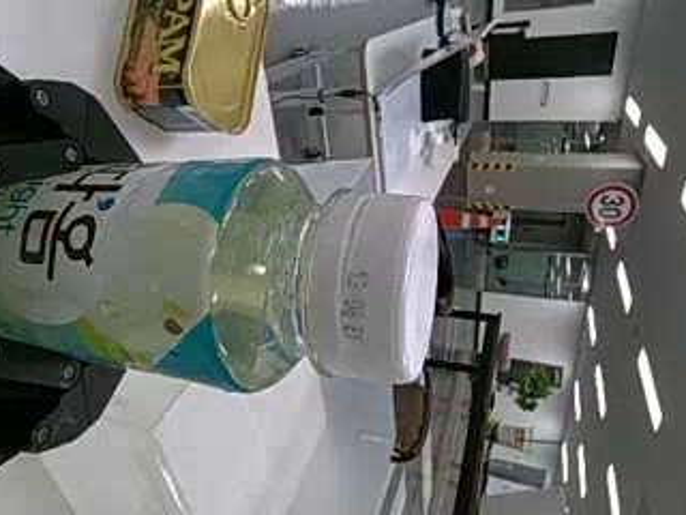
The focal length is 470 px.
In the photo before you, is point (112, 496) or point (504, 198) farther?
point (504, 198)

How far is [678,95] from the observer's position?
17.936 feet

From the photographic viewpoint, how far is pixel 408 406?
168.1 cm

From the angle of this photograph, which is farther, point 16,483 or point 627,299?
point 627,299

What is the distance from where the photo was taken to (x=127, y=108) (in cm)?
24.0

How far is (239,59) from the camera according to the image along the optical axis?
25.2cm

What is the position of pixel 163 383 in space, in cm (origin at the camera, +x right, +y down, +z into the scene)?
(-6.5, 4.6, 16.8)

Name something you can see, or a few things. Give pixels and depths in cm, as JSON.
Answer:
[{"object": "yellow-and-gold rectangular tin", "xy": [194, 65], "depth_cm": 22.3}]

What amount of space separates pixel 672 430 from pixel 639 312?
6.162 ft

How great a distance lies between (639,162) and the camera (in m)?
6.897

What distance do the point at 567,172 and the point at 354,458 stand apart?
7.678m

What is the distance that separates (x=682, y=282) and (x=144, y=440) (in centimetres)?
606.4

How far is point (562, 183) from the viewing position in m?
7.280

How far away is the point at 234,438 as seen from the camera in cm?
36.6

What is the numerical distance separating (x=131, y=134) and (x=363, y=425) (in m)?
0.399

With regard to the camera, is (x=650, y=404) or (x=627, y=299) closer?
(x=650, y=404)

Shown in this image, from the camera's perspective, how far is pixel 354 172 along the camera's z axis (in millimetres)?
339

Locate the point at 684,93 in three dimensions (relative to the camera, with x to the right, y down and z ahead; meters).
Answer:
(3.961, -1.905, 5.315)
